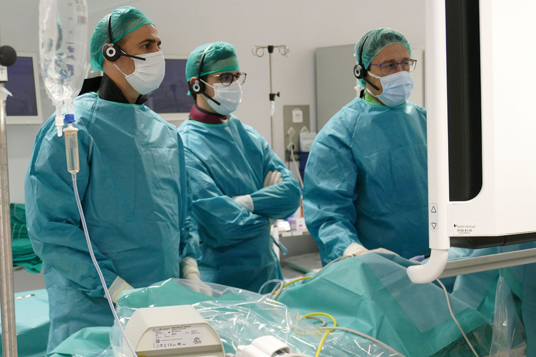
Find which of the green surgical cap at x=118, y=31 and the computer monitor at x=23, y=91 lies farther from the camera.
The computer monitor is the farther one.
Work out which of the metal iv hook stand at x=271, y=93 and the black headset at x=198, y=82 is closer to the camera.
That's the black headset.
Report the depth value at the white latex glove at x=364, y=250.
Around 290.2 cm.
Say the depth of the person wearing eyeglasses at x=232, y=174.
Its depth is about 335.4 cm.
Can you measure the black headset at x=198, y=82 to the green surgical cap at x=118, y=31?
approx 55.6 cm
